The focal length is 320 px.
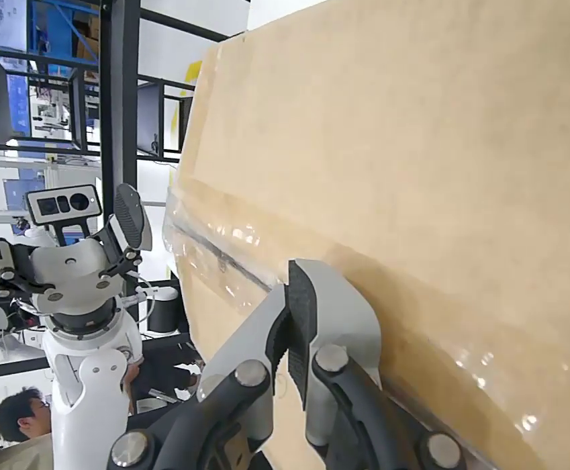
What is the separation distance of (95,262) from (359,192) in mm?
271

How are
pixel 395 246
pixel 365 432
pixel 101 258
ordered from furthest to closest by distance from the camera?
1. pixel 101 258
2. pixel 395 246
3. pixel 365 432

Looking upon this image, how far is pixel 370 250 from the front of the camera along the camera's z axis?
0.119 meters

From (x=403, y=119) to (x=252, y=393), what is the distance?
10.3cm

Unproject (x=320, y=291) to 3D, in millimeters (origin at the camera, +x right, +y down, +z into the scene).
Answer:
(10, 17, 92)

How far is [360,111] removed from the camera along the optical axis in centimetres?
12.7

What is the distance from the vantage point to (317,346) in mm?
82

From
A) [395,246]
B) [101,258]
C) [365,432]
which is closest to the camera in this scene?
[365,432]

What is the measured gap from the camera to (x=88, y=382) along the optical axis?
367mm

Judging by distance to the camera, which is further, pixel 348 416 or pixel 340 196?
pixel 340 196

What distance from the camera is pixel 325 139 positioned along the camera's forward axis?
133 millimetres

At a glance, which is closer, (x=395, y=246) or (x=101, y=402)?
(x=395, y=246)

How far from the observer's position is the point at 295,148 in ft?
0.474

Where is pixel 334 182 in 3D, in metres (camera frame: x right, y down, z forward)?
(0.018, -0.019, 0.125)

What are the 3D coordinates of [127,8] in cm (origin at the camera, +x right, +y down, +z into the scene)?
(-25.3, -36.2, 54.2)

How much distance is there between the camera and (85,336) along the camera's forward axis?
340 mm

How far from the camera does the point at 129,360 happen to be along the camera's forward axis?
0.403 m

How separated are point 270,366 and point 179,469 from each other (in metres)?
0.033

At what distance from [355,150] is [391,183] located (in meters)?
0.018

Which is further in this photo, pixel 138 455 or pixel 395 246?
pixel 395 246

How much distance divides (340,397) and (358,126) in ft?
0.316

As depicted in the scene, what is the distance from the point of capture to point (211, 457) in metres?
0.065

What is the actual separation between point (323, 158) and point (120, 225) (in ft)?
0.765
